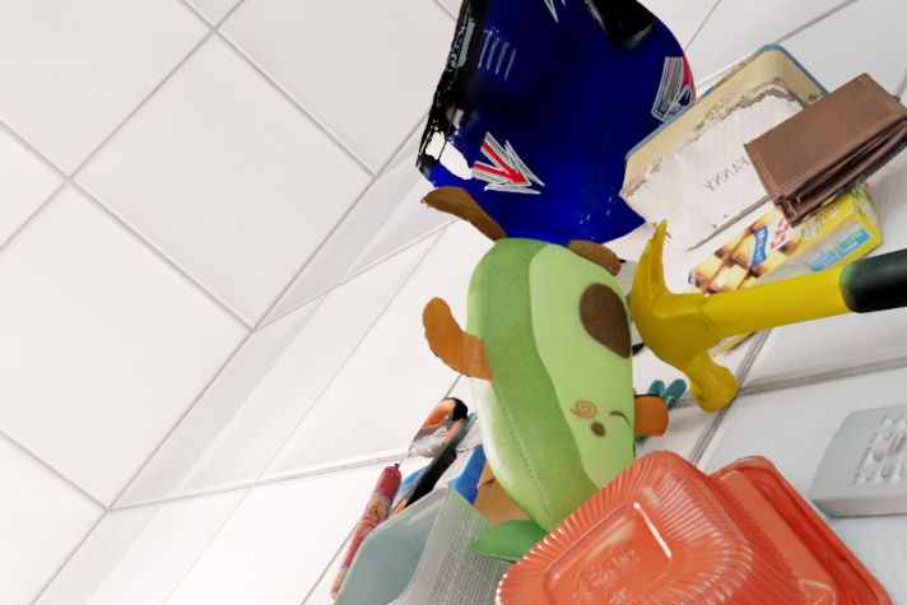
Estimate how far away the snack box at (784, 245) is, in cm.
78.5
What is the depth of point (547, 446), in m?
0.79
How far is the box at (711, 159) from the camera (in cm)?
92.0
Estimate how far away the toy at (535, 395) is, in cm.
70.1
